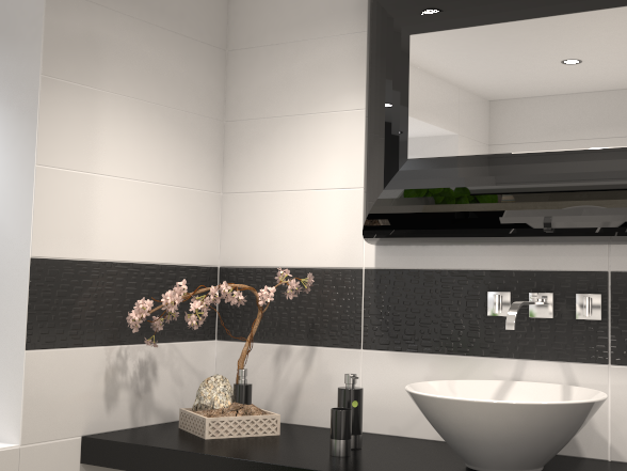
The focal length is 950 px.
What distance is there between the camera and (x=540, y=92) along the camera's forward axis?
270 cm

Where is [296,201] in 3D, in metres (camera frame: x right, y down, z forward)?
(-0.06, -0.13, 3.46)

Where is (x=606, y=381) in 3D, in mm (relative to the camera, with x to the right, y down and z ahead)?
(873, 435, 2804)

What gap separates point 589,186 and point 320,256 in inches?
43.1

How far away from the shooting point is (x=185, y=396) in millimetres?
3476

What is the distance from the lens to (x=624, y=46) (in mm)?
2568

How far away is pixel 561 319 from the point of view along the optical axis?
2.89 m

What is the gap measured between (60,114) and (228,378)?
119 cm

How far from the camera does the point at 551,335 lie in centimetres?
290

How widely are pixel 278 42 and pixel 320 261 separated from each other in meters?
0.85

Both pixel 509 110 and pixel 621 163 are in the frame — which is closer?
pixel 621 163

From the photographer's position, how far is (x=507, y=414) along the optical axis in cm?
240

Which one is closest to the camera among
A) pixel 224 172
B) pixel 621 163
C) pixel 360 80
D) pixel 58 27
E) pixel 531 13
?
pixel 621 163

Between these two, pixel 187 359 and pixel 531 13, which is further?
pixel 187 359

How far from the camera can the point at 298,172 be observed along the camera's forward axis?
3.47 m

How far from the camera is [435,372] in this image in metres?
3.11

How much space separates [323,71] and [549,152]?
1.05m

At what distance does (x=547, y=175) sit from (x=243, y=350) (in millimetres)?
1212

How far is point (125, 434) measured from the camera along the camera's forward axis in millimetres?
3123

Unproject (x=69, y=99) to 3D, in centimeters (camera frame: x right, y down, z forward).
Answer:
(-77, -43, 302)

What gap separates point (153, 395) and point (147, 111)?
0.99 metres

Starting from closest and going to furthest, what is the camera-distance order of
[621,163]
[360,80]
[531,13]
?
[621,163], [531,13], [360,80]

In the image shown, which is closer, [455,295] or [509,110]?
[509,110]
